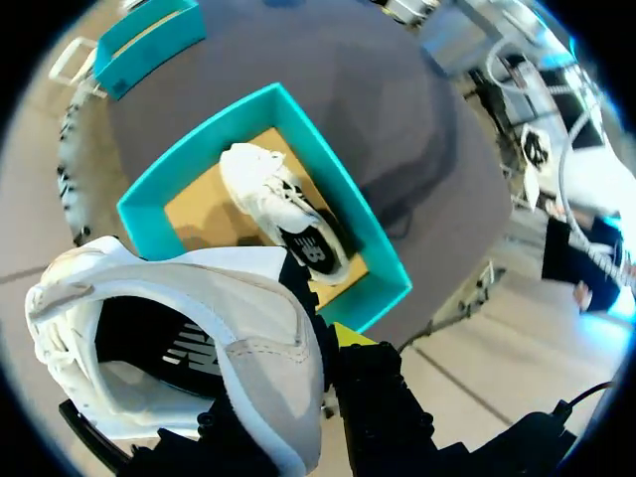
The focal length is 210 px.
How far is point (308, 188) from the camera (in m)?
0.390
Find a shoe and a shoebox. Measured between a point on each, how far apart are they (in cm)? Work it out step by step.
Shoe: at (263, 189), depth ≈ 28.9 cm
Shoebox: at (177, 209), depth ≈ 34.3 cm
Difference across the image ≈ 19.7 cm
Depth difference = 34.3 - 28.9 = 5.4 cm
Straight-line distance = sqrt(difference across the image^2 + depth difference^2) = sqrt(19.7^2 + 5.4^2) = 20.4 cm
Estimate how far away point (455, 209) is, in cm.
47.3
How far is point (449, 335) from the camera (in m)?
1.237
